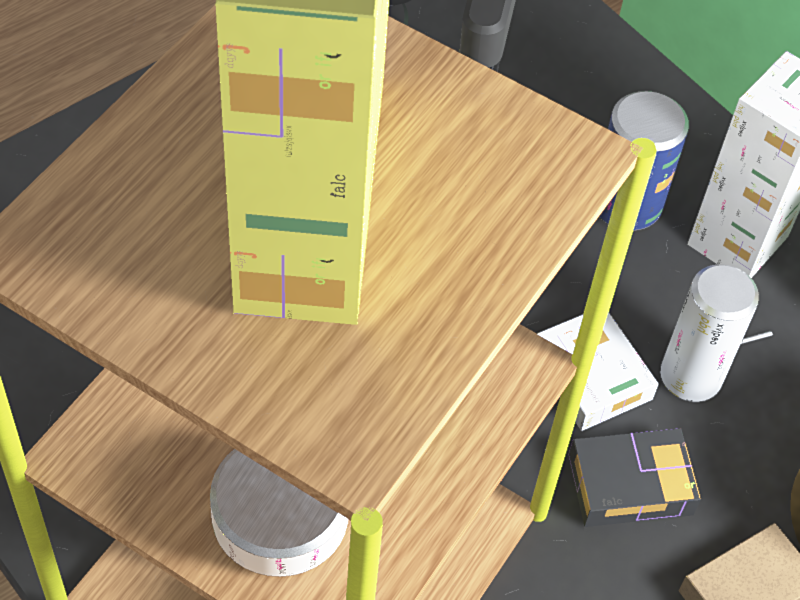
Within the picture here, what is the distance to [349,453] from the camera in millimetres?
756

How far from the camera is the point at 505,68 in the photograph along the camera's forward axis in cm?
152.1

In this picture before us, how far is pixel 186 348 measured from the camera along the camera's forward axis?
0.784m

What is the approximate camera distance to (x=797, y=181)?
1.300 metres

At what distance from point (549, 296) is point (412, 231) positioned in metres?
0.556

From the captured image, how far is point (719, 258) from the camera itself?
139.5 cm

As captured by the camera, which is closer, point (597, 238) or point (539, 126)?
point (539, 126)

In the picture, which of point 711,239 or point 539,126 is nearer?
point 539,126

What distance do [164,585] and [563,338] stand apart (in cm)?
38.8

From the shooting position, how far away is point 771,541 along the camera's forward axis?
1.220 metres

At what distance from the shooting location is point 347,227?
728 mm

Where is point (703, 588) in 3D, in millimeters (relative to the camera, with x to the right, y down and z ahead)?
(232, 220, 1194)

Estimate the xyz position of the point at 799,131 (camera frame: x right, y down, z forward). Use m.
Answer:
(0.314, -0.133, 1.231)

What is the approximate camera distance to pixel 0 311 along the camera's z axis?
1333 mm

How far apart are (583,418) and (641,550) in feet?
0.385

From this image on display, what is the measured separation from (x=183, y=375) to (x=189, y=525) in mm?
227

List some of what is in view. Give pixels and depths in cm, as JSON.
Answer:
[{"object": "box", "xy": [633, 477], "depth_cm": 124.5}]
